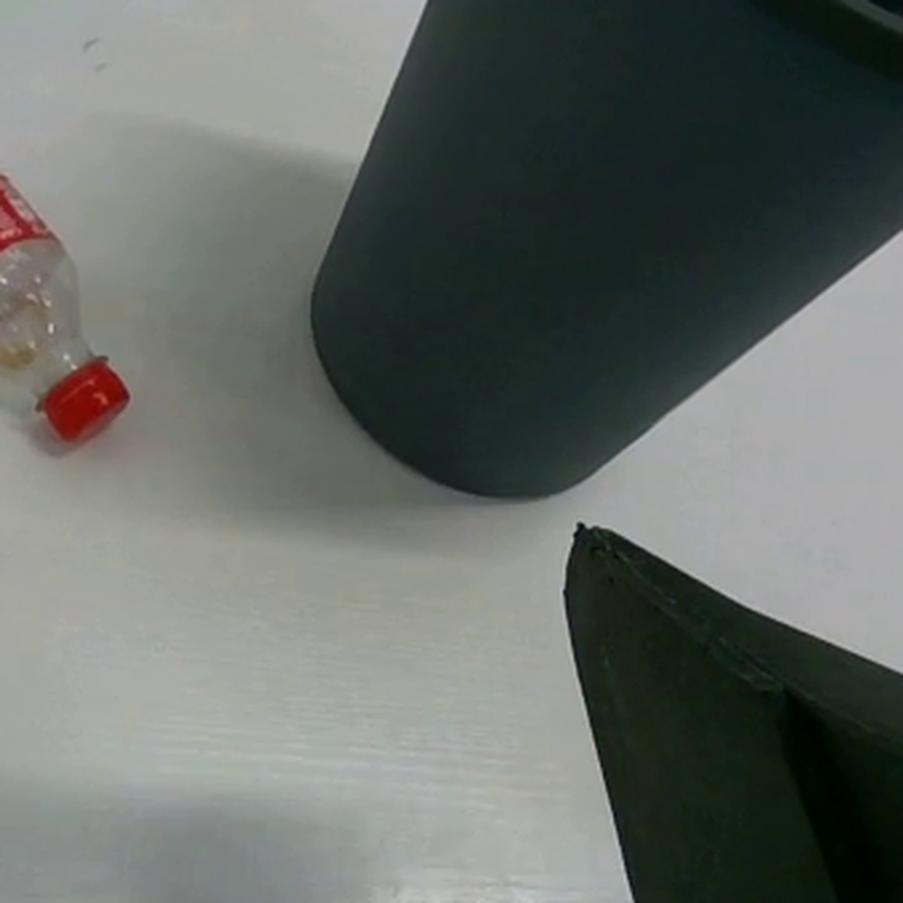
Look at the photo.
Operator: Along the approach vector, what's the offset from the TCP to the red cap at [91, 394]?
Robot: Close to 164 mm.
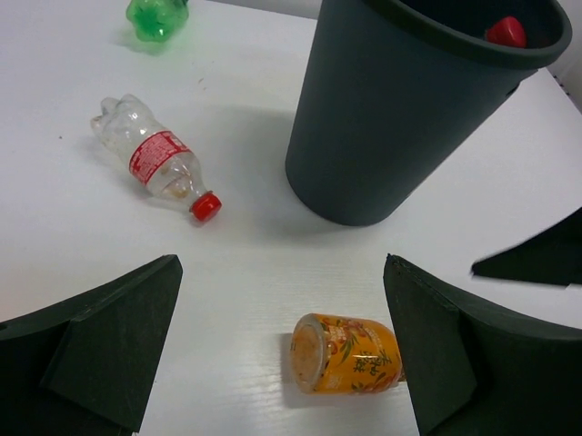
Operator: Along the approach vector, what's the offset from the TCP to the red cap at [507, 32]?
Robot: Close to 211 mm.
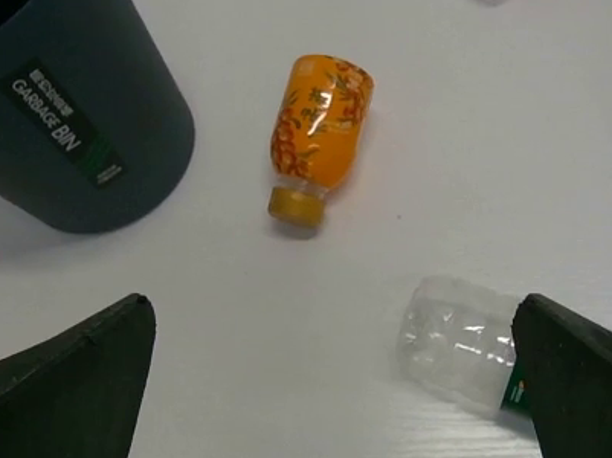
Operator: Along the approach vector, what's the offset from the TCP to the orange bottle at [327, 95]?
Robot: Close to 256 mm.
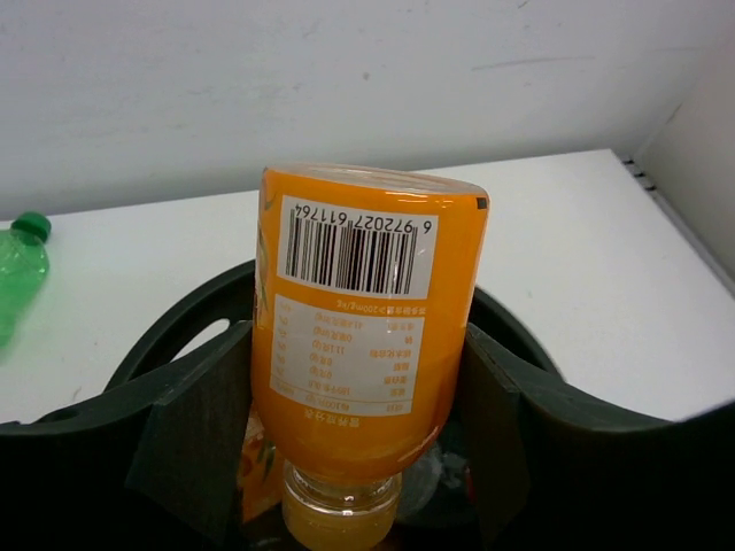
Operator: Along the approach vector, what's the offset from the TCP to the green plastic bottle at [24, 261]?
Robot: Close to 202 mm.
